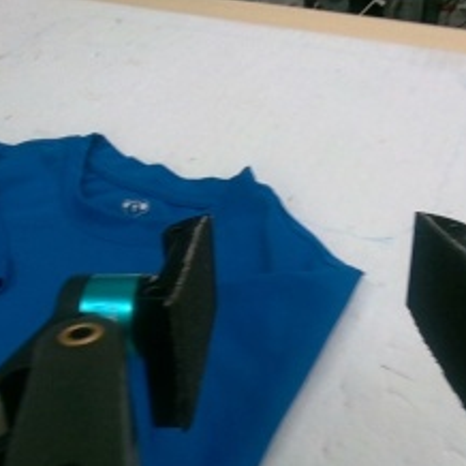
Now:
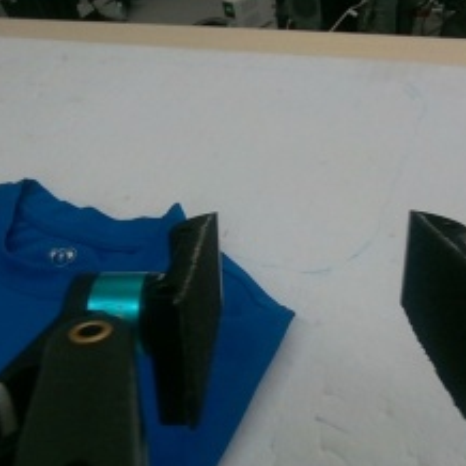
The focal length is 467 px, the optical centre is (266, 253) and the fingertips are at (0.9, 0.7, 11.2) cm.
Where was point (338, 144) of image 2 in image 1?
[395, 125]
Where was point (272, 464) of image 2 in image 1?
[343, 402]
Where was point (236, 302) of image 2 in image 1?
[306, 260]
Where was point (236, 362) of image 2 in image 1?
[309, 311]
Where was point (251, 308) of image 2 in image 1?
[320, 266]
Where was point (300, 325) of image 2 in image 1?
[365, 285]
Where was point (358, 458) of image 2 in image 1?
[421, 401]
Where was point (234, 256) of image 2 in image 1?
[300, 218]
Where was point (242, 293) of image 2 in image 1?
[312, 252]
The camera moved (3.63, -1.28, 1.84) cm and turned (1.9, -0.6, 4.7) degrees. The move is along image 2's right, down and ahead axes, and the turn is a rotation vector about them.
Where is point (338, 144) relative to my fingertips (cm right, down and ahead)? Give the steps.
Same point in image 1: (395, 125)
Lens distortion: small
With the camera's turn undone = (395, 125) rotated by (-1.9, 0.6, -4.7) degrees = (389, 131)
Shift in x = 389 − 338 = 51 px
Pixels from centre = 389 − 266 = 123 px
Depth = (focal length × move right − pixels from centre × move ahead) ÷ shift = (467 × 3.63 − 123 × 1.84) ÷ 51 = (1695.21 − 226.32) ÷ 51 = 1468.89 ÷ 51 = 28.8 cm
Right of the camera = (x − centre x) × depth ÷ focal length = (338 − 266) × 28.8 ÷ 467 = 4.4 cm
Down from the camera = (y − centre y) × depth ÷ focal length = (144 − 253) × 28.8 ÷ 467 = -6.7 cm
From the fingertips = (right, down, depth) − fingertips = (4.4, -6.7, 28.8) − (0.9, 0.7, 11.2) = (3.5, -7.4, 17.6) cm
Between the fingers? no
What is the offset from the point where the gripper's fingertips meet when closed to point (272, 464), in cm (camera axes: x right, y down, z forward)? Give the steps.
Same point in image 1: (343, 402)
Lens distortion: small
With the camera's turn undone = (343, 402) rotated by (-1.9, 0.6, -4.7) degrees = (362, 412)
Shift in x = 362 − 272 = 90 px
Pixels from centre = 362 − 266 = 96 px
Depth = (focal length × move right − pixels from centre × move ahead) ÷ shift = (467 × 3.63 − 96 × 1.84) ÷ 90 = (1695.21 − 176.64) ÷ 90 = 1518.57 ÷ 90 = 16.9 cm
Right of the camera = (x − centre x) × depth ÷ focal length = (272 − 266) × 16.9 ÷ 467 = 0.2 cm
Down from the camera = (y − centre y) × depth ÷ focal length = (464 − 253) × 16.9 ÷ 467 = 7.6 cm
From the fingertips = (right, down, depth) − fingertips = (0.2, 7.6, 16.9) − (0.9, 0.7, 11.2) = (-0.7, 6.9, 5.7) cm
Between the fingers? no
